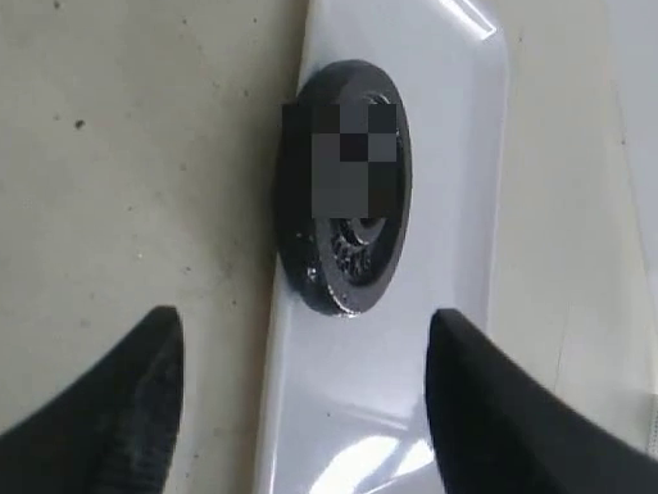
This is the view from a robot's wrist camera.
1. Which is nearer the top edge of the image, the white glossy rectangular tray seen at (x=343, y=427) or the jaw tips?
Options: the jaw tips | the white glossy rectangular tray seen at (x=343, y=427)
the jaw tips
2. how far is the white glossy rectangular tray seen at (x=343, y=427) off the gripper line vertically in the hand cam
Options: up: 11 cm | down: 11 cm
down: 11 cm
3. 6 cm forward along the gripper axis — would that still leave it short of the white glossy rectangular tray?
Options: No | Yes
Yes
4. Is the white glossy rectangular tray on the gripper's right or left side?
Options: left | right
right
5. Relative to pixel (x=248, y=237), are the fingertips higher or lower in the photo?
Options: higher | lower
lower
